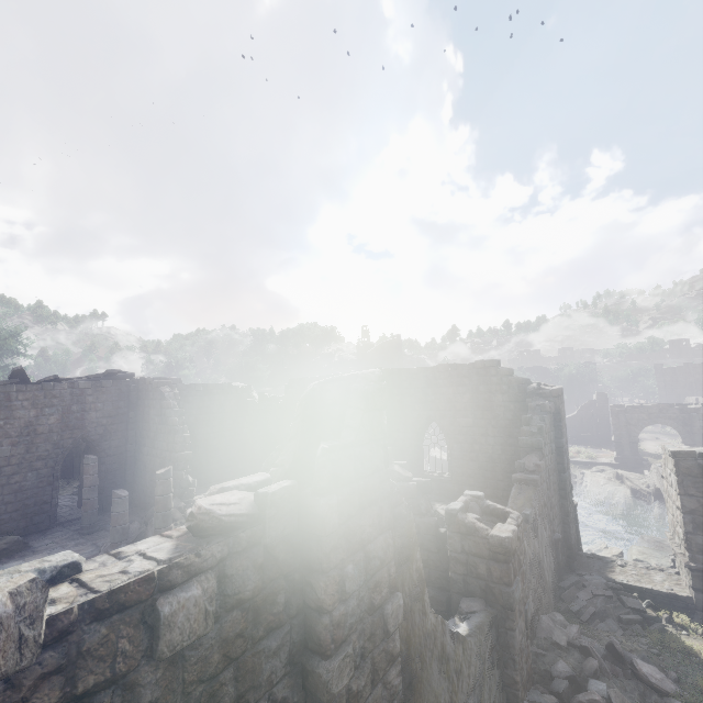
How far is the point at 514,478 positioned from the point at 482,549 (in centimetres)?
568

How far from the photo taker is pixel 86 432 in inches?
722

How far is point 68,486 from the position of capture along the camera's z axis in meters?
23.6

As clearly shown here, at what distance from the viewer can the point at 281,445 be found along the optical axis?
195 inches

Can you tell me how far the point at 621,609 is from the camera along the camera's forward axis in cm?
1162

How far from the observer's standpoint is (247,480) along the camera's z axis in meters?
3.68

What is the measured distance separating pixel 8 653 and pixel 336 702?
2778mm

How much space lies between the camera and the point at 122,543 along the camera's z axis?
44.3ft

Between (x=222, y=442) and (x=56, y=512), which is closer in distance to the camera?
(x=56, y=512)

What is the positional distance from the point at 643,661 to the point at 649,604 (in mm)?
4611

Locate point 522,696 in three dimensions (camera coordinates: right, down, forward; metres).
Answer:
(3.53, 7.14, 7.26)

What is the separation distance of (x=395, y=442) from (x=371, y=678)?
56.0 ft

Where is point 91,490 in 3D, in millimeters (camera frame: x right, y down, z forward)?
(-11640, 6226, 15750)

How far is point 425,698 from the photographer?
16.2ft

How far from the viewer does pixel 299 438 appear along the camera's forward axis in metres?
4.66

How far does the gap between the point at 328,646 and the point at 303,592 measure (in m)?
0.49

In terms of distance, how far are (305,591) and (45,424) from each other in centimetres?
1990

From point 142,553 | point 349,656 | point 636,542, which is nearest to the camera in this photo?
point 142,553

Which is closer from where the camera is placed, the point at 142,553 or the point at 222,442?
the point at 142,553

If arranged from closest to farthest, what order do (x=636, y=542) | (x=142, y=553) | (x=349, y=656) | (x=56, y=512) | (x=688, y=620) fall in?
1. (x=142, y=553)
2. (x=349, y=656)
3. (x=688, y=620)
4. (x=56, y=512)
5. (x=636, y=542)

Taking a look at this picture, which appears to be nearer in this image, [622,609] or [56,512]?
[622,609]

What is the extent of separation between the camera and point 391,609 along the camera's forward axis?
4004 mm

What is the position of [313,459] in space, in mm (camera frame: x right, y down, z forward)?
(-491, 1403, 4559)
